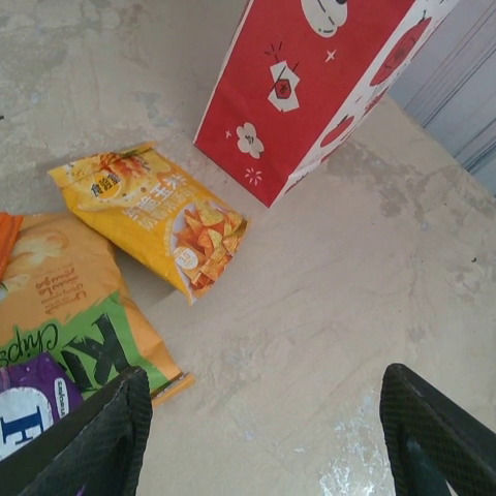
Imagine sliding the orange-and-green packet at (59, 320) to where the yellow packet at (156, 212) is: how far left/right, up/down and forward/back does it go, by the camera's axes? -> right by 4.7 cm, up by 7.6 cm, forward by 6.7 cm
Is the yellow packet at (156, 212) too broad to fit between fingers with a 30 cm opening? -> no
